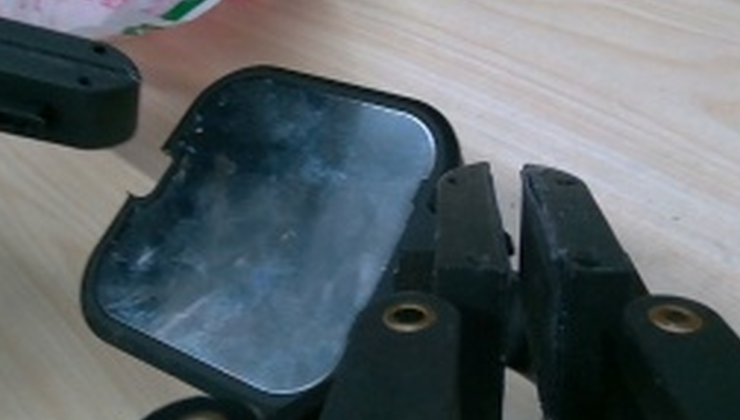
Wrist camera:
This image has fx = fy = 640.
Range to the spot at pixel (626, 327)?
0.067 m.

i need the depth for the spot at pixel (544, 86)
0.236 m.

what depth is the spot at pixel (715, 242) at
0.191 m.

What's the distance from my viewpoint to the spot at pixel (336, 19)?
0.289 m.

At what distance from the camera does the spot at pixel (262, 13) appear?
0.305 m.

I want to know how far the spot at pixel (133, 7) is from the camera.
0.268 m.

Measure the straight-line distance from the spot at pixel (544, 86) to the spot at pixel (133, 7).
0.169 m.

